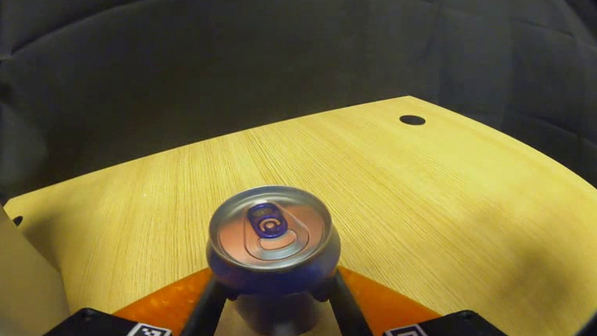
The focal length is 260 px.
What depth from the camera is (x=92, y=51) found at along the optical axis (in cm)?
26.7

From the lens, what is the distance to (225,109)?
17.91 inches

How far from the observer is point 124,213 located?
299mm

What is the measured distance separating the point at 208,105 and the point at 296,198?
0.382 metres

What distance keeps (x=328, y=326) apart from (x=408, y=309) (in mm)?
102

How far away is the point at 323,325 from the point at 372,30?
58.6 cm

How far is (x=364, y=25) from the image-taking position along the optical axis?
0.448 meters

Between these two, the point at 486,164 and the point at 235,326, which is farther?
the point at 486,164

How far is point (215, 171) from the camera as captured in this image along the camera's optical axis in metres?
0.383

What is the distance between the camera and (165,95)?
383 mm

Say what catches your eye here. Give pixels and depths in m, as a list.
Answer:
- wooden desktop (448,192): 0.290 m
- pop can (274,242): 0.106 m

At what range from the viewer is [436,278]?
0.618 ft

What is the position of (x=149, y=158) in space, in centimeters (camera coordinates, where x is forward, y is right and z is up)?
(43.2, -29.3, 2.0)

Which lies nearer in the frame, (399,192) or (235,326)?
(235,326)

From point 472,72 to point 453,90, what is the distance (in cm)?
11.7

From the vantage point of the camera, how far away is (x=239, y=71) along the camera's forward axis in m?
0.415

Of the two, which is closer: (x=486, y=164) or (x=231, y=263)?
(x=231, y=263)

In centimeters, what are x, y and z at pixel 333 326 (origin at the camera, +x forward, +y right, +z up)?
(16.1, 3.1, -14.1)
